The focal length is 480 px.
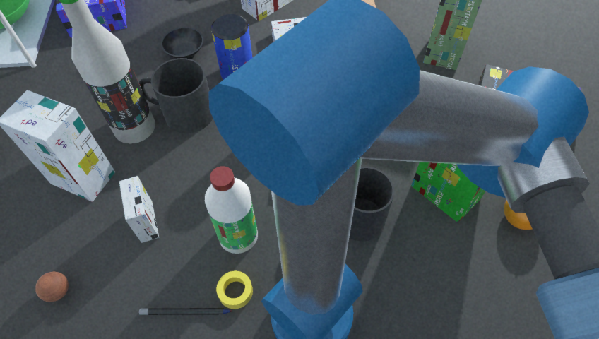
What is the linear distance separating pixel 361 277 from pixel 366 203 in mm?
126

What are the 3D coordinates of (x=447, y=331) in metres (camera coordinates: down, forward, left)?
(0.229, 0.676, -0.209)

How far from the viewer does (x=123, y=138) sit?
0.848 metres

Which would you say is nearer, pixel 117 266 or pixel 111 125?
pixel 117 266

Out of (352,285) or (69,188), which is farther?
(69,188)

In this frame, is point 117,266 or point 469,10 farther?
point 469,10

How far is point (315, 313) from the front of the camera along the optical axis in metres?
0.556

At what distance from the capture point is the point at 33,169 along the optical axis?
831 millimetres

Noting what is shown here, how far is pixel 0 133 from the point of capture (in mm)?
875

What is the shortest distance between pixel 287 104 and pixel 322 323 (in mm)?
391

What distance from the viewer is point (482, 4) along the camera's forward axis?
105.3cm

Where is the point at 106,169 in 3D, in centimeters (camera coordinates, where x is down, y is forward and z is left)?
(0.1, 79.9, 32.3)

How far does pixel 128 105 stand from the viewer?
78.4 centimetres

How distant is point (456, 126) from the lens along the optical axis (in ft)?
1.100

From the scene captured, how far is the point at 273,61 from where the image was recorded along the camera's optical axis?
0.252 meters

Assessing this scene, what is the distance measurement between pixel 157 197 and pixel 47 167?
0.171 m

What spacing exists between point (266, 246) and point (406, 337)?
246 mm

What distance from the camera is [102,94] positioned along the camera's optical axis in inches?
29.51

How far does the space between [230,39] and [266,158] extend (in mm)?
604

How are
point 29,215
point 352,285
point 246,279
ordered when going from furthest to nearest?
point 29,215, point 246,279, point 352,285

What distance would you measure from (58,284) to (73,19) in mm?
373

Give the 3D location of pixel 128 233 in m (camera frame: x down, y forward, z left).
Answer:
(0.102, 0.764, 0.273)

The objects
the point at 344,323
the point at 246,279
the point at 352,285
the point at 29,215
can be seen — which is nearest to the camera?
the point at 352,285
